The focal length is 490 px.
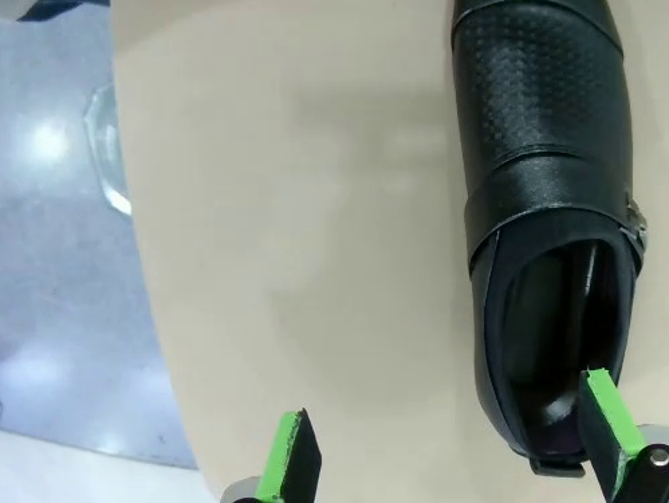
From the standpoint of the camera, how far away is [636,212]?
0.172m

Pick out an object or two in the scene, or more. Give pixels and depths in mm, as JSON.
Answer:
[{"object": "shoe", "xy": [546, 204], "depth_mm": 160}]

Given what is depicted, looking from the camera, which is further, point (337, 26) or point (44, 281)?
point (44, 281)

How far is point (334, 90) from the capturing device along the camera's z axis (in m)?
0.250

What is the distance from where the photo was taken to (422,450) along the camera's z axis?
31.0 centimetres

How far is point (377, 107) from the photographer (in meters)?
0.249

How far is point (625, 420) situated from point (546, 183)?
0.306 ft

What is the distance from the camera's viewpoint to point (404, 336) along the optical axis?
28.6 centimetres

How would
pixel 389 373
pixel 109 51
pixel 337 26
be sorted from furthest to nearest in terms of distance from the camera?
pixel 109 51 → pixel 389 373 → pixel 337 26

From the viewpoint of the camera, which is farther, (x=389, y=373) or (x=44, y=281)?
(x=44, y=281)

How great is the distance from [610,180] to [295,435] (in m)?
0.147

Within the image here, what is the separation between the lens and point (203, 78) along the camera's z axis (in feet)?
0.852

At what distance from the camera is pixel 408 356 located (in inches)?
11.41

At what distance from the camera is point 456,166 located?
0.825ft

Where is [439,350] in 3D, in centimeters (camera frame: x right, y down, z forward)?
(6.3, 6.0, 28.6)

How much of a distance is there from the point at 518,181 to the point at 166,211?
208 millimetres

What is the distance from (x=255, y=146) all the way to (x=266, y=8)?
0.078 metres

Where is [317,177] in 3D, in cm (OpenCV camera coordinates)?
(-1.0, -4.1, 26.6)
